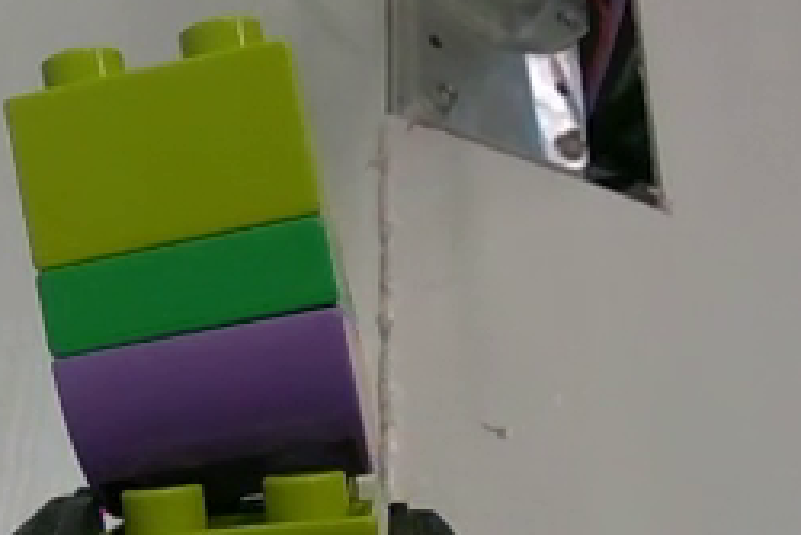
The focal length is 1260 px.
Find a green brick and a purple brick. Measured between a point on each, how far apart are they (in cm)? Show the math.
Green brick: at (267, 270), depth: about 13.2 cm
Purple brick: at (232, 405), depth: about 13.5 cm
Difference across the image: about 1.5 cm
Depth difference = 13.5 - 13.2 = 0.3 cm
Distance = sqrt(difference across the image^2 + depth difference^2) = sqrt(1.5^2 + 0.3^2) = 1.5 cm
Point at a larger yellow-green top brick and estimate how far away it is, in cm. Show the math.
Pixel: (187, 148)
Edge pixels: (17, 168), (303, 108)
Apparent span = sqrt((303 - 17)^2 + (168 - 108)^2) = 292 px
Actual span: about 3.1 cm
Depth = focal length * actual span / apparent span = 1260 * 3.1 / 292 = 13.4 cm
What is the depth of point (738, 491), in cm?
46.4
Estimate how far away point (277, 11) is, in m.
0.468
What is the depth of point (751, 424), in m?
0.482
